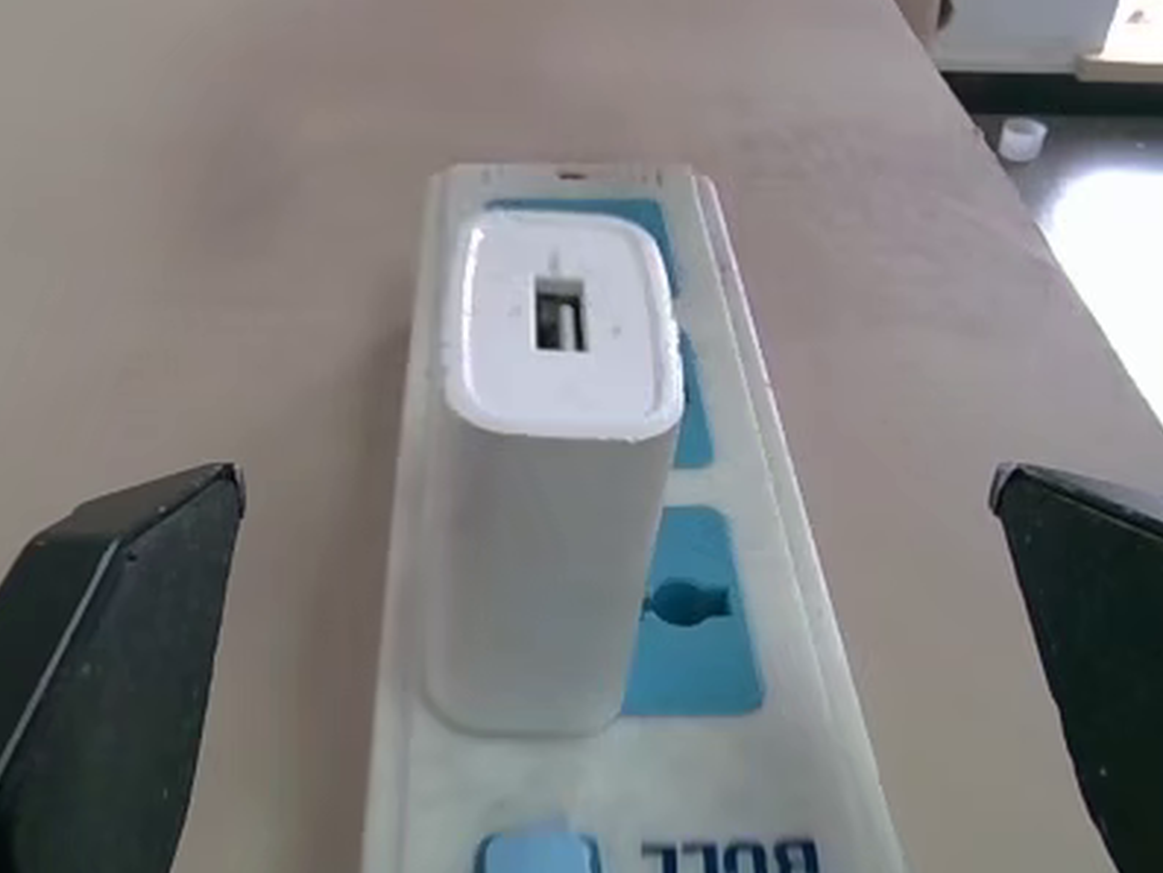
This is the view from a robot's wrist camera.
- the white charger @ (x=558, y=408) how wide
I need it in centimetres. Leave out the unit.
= 2.2
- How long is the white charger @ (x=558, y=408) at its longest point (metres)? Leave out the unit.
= 0.058
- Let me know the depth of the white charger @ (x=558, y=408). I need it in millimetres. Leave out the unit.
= 107
